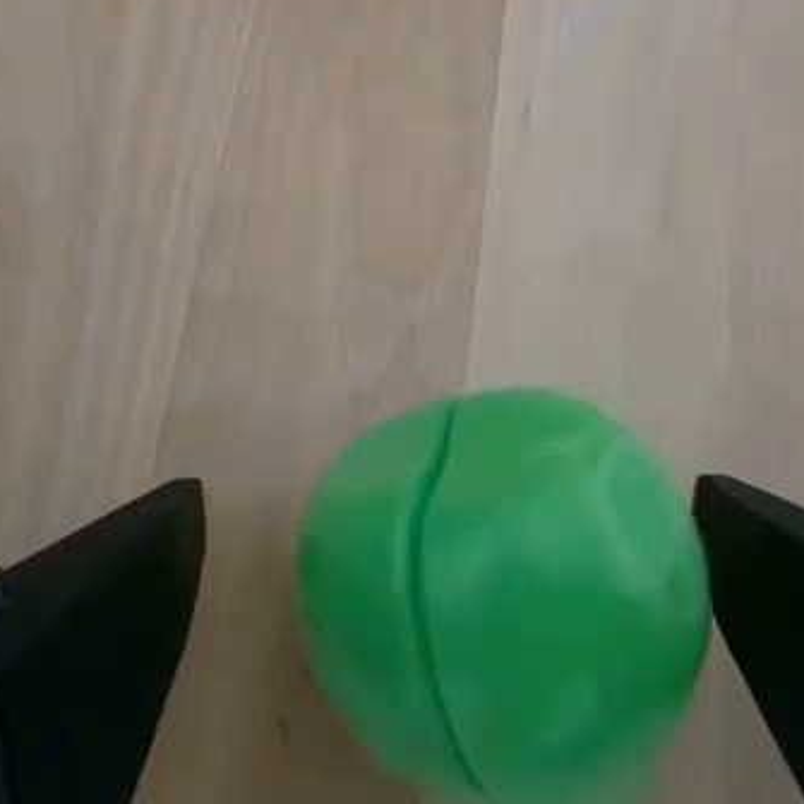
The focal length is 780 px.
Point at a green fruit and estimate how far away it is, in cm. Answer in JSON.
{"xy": [507, 577], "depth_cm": 8.0}
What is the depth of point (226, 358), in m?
0.129
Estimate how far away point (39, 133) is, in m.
0.136
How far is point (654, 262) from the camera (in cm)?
14.2
